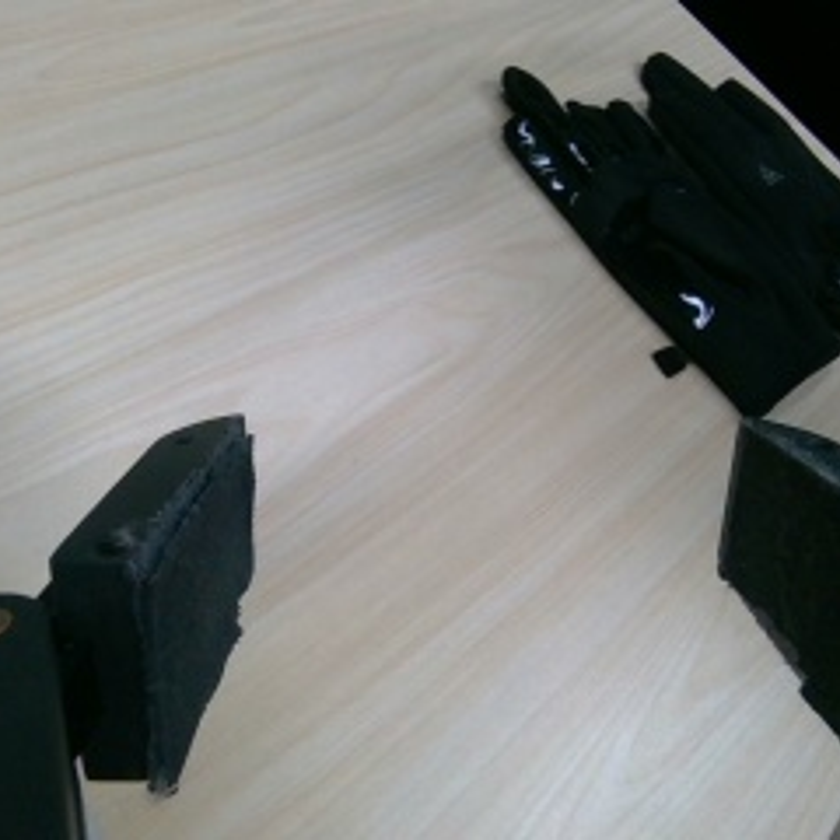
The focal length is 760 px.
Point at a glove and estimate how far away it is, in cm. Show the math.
Location: (694, 267)
Endpoints: (506, 70), (801, 379)
Apparent size = sqrt((801 - 506)^2 + (379 - 70)^2) = 427 px
True size: about 21.2 cm
Depth = focal length * true size / apparent size = 760 * 21.2 / 427 = 37.7 cm
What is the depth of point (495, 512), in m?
0.287
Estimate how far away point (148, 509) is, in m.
0.076
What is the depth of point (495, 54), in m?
0.415
